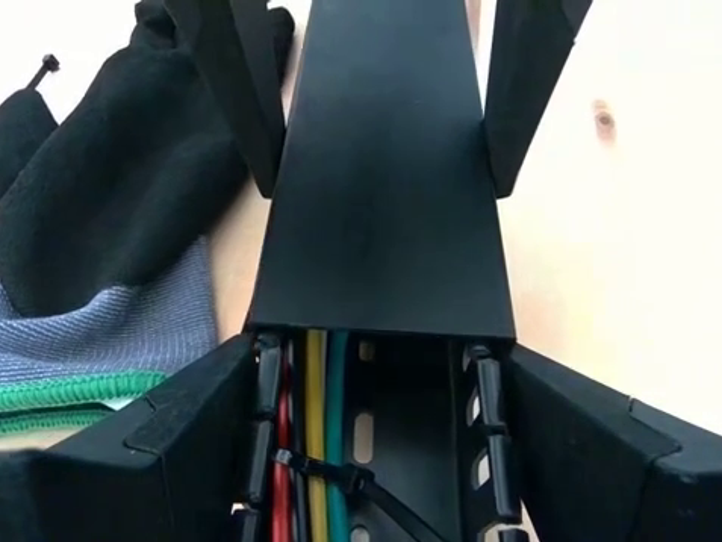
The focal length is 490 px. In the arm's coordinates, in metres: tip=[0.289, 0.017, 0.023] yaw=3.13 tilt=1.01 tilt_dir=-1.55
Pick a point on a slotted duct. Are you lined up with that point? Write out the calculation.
Slotted duct: at (383, 199)
Spot straight below the gripper: (376, 363)
Offset right in the picture ≈ 0.004 m
Offset up in the picture ≈ 0.028 m
Picture right, in the arm's axes = (cos(yaw), sin(yaw)) = (cos(3.13), sin(3.13)) = (-1.000, 0.012)
Picture up, in the arm's axes = (-sin(yaw), cos(yaw)) = (-0.012, -1.000)
Move = offset right × picture right + offset up × picture up = 0.004 × (-1.000, 0.012) + 0.028 × (-0.012, -1.000) = (-0.004, -0.028) m
New position = tip + move = (0.289, 0.017) + (-0.004, -0.028) = (0.285, -0.011) m
Distance to move = √((-0.004)² + (-0.028)²) = 0.028 m
Lined up (within 0.02 m)? 0.028 ≥ 0.02, so no
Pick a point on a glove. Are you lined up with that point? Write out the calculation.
Glove: at (87, 258)
Spot straight below the gripper: (376, 363)
Offset right in the picture ≈ -0.088 m
Offset up in the picture ≈ 0.047 m
Picture right, in the arm's axes = (cos(yaw), sin(yaw)) = (cos(3.13), sin(3.13)) = (-1.000, 0.012)
Picture up, in the arm's axes = (-sin(yaw), cos(yaw)) = (-0.012, -1.000)
Move = offset right × picture right + offset up × picture up = -0.088 × (-1.000, 0.012) + 0.047 × (-0.012, -1.000) = (0.087, -0.048) m
New position = tip + move = (0.289, 0.017) + (0.087, -0.048) = (0.376, -0.031) m
Distance to move = √(0.087² + (-0.048)²) = 0.099 m
Lined up (within 0.02 m)? 0.099 ≥ 0.02, so no
